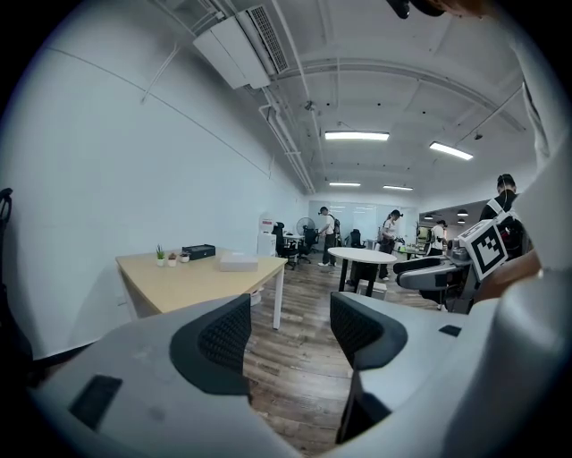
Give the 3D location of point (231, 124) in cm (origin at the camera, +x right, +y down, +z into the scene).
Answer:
(-82.2, -147.6, 156.2)

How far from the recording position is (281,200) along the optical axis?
12.229 feet

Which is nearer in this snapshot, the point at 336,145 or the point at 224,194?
the point at 224,194

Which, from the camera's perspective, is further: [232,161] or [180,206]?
[232,161]

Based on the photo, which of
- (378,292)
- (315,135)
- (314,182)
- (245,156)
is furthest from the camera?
(314,182)

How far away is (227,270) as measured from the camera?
74.2 centimetres

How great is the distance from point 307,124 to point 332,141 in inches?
39.81

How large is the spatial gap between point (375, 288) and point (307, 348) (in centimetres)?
125.8

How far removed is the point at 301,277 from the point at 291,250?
810 mm

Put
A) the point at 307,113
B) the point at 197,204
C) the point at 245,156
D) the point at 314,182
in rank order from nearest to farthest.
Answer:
the point at 197,204 < the point at 245,156 < the point at 307,113 < the point at 314,182

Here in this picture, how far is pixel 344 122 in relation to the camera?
8.154ft

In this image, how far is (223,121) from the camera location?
1421 mm

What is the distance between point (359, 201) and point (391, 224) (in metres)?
2.961

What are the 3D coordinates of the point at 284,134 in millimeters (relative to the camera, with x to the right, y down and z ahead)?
(-73, -1724, 2196)

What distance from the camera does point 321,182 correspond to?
552.4 centimetres

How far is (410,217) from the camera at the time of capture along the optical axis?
15.067 feet

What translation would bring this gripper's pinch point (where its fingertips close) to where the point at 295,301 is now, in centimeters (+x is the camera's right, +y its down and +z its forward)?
(8.5, 95.8, 162.1)

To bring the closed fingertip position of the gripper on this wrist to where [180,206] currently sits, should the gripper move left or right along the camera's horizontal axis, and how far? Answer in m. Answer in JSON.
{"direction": "left", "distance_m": 1.062}

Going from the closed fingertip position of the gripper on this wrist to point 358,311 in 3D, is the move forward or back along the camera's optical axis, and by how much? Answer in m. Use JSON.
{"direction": "back", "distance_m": 0.062}

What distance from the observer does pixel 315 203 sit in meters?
5.638

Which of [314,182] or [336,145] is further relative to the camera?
[314,182]

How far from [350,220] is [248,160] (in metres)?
4.605

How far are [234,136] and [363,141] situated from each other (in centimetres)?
352.5

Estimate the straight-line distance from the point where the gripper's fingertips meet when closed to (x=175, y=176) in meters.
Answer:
1.498

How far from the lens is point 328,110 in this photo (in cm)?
220.9

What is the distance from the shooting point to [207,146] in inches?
50.85

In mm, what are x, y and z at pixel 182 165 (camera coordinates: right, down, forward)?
(-1041, -621, 1055)
